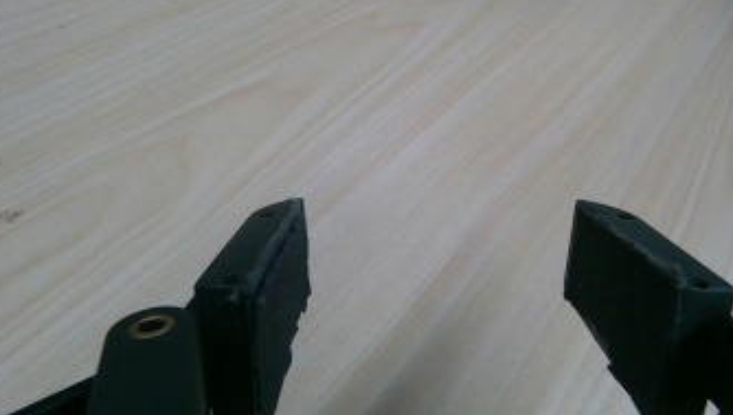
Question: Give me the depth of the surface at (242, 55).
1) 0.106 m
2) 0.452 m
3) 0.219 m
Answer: 3

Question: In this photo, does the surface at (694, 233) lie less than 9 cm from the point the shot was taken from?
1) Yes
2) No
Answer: 2

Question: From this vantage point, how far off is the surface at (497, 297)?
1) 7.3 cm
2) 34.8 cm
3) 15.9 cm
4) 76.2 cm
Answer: 3

